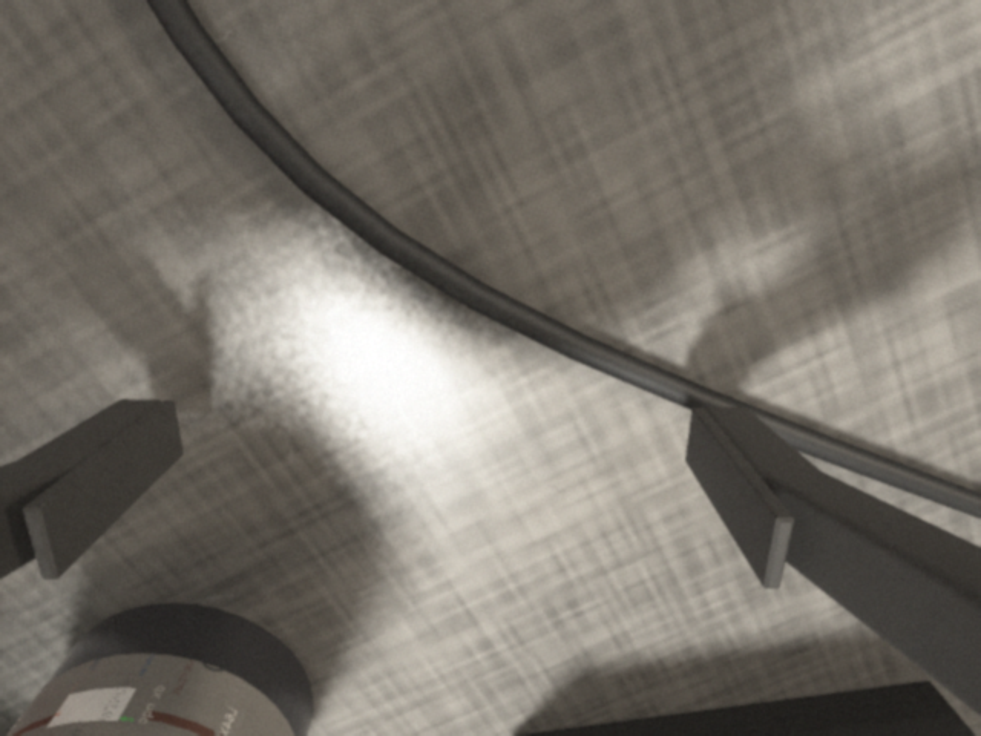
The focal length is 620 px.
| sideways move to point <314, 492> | 1.1 in left |
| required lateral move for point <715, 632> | right |
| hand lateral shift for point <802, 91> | 2.6 in right |
